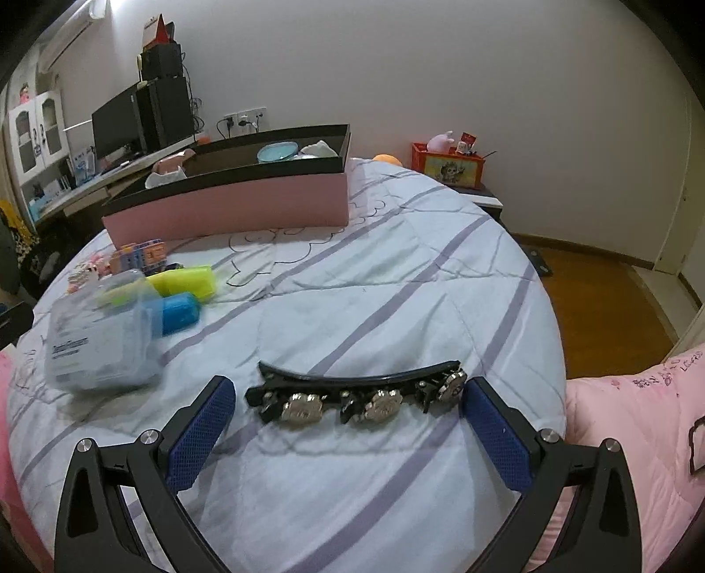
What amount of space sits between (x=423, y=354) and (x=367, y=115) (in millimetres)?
1344

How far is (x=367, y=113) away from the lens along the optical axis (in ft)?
3.535

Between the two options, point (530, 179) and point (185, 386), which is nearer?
point (185, 386)

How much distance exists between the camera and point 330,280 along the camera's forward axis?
16.3 cm

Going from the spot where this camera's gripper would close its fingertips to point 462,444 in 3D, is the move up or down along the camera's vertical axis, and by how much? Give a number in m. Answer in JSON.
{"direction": "down", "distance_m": 0.018}

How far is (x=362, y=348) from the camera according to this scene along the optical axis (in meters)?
0.125

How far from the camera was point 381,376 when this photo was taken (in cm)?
10.5

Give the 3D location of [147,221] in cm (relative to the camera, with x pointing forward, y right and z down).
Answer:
(21.0, -20.0, -8.1)

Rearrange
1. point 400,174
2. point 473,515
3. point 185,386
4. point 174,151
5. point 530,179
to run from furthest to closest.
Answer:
point 530,179, point 174,151, point 400,174, point 185,386, point 473,515

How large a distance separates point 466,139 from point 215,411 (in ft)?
4.806

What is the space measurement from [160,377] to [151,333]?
0.077ft

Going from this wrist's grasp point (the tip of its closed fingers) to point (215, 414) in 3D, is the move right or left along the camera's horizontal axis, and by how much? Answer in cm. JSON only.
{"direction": "left", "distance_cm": 4.9}

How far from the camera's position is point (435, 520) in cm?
6.8

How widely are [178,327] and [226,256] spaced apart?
0.073 metres

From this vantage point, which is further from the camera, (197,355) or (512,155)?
(512,155)

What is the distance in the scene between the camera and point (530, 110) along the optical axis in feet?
2.995

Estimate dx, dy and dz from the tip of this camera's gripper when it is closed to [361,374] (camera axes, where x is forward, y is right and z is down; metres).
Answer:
(-0.015, 0.005, -0.005)

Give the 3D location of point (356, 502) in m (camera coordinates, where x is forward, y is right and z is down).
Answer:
(0.075, 0.003, 0.069)

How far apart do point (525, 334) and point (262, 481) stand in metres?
0.143

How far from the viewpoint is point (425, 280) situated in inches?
6.22

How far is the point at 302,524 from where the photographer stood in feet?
0.227

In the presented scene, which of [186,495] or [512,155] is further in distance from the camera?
[512,155]

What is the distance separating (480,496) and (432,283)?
0.388 ft

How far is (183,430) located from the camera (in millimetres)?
65

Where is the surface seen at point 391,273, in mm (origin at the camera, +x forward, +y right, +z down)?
(164, 27, -18)

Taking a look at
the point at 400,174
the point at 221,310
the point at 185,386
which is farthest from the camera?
the point at 400,174

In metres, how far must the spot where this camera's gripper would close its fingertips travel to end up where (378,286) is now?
0.055
